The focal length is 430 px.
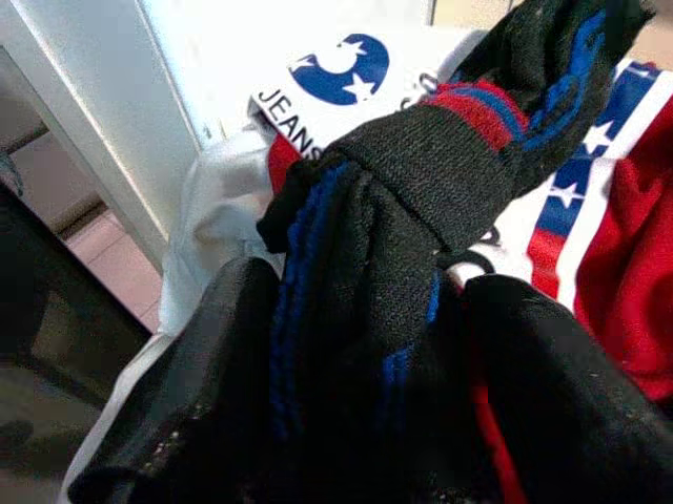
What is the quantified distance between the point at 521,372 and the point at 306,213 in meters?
0.049

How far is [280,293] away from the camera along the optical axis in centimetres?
8.4

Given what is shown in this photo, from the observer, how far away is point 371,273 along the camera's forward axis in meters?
0.074

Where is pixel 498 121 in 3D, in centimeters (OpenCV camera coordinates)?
(3.7, -2.9, 9.6)

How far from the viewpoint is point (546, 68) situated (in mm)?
107

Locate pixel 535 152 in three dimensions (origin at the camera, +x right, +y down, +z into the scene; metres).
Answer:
(0.048, -0.023, 0.102)

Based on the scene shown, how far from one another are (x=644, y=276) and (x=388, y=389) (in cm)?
8.1

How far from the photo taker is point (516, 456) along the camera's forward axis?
7.1 centimetres

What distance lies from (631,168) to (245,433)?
121 millimetres

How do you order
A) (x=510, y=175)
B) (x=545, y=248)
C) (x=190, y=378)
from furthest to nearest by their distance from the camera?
1. (x=545, y=248)
2. (x=510, y=175)
3. (x=190, y=378)

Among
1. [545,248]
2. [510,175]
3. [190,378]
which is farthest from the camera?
[545,248]

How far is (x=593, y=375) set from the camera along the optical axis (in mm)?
62

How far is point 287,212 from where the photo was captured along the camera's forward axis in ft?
0.310

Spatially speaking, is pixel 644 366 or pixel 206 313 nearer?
pixel 206 313

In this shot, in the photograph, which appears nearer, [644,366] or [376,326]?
[376,326]

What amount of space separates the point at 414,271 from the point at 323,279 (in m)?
0.017

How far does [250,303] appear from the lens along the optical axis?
80 millimetres

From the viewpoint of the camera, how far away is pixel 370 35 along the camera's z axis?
0.139 m

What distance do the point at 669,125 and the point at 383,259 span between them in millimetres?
101

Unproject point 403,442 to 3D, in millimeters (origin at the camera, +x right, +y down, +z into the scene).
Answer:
(11, 34, 74)

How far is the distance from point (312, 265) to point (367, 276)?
0.012 meters

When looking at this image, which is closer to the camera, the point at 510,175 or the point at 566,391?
the point at 566,391

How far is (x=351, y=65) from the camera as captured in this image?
133mm
